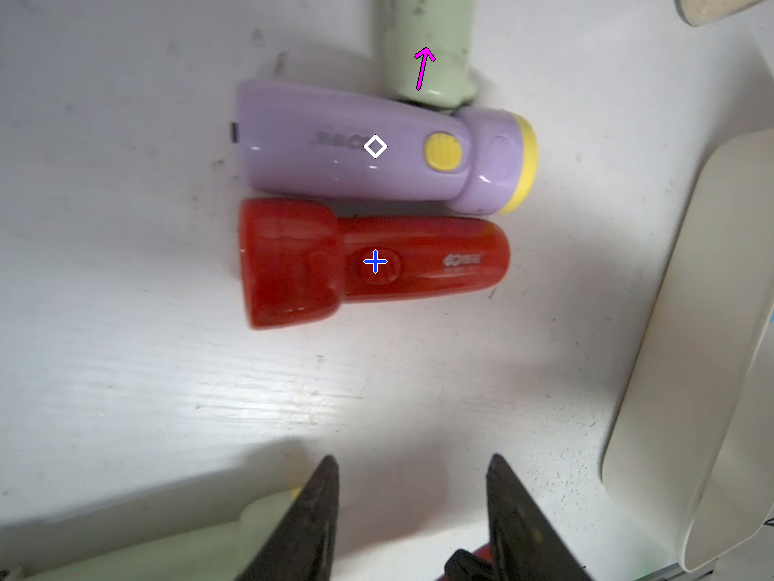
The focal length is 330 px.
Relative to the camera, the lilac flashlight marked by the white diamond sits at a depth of 0.117 m.
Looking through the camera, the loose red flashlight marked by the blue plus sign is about 0.124 m away.
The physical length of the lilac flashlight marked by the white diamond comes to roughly 0.111 m.
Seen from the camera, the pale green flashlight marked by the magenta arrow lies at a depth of 0.124 m.
